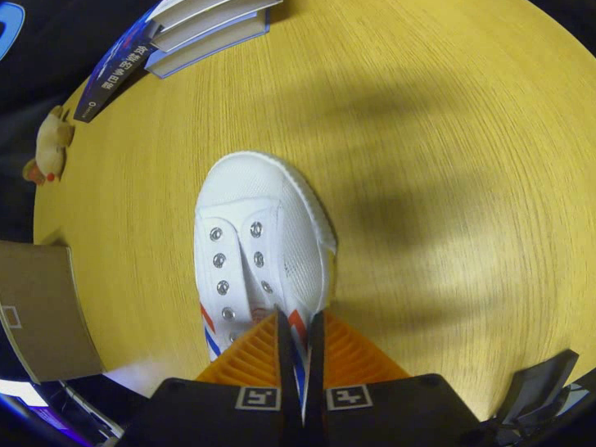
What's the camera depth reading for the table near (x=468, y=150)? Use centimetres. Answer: 14.7
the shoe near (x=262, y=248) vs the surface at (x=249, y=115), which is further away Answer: surface at (x=249, y=115)
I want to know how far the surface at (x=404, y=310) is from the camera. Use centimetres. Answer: 15.6
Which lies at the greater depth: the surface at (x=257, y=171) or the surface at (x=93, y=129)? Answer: surface at (x=93, y=129)
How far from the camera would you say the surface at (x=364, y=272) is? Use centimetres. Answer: 16.9
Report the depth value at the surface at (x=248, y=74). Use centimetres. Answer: 22.6
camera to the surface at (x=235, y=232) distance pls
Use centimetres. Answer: 15.8
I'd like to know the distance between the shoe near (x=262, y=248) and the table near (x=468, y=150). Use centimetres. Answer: 15.1
